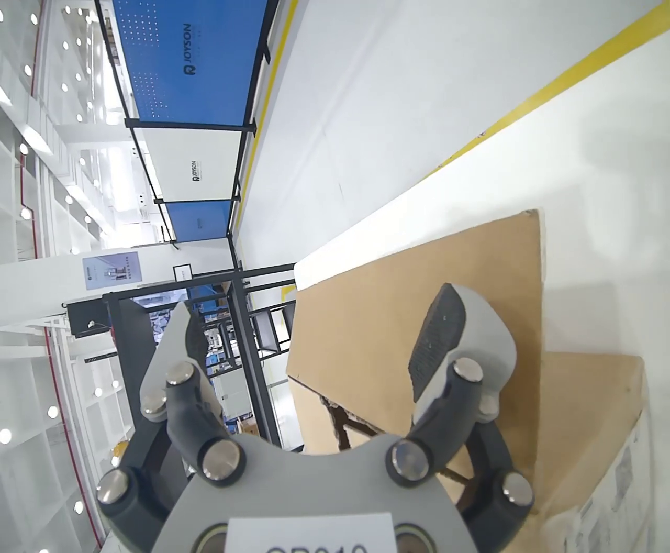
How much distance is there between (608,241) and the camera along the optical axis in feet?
0.53

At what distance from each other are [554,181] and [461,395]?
0.672ft

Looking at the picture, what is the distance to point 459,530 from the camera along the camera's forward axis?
46mm

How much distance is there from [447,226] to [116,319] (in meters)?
0.77

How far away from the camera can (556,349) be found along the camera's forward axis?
204 mm

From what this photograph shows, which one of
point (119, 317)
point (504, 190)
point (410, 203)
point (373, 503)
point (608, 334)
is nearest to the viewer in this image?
point (373, 503)

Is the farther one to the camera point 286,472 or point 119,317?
point 119,317

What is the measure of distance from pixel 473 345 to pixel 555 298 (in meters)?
0.18

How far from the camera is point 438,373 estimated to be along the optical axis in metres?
0.08

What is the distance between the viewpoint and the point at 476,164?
23.7 centimetres

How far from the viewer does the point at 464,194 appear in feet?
0.83

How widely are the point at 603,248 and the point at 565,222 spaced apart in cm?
3.0

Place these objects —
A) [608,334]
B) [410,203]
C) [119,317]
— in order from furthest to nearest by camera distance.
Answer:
1. [119,317]
2. [410,203]
3. [608,334]

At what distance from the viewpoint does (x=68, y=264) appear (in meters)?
2.88

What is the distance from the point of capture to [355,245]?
17.49 inches

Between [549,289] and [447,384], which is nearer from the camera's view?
[447,384]

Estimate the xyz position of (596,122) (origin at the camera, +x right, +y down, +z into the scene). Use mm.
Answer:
(177, -101, 154)

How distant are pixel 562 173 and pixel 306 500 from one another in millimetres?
249

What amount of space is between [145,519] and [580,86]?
30.4cm

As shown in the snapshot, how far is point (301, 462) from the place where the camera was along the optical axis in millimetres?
57

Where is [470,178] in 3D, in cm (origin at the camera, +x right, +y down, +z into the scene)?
(13.6, -9.1, 24.4)

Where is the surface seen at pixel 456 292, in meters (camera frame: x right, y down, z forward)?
(0.045, 0.008, 0.091)
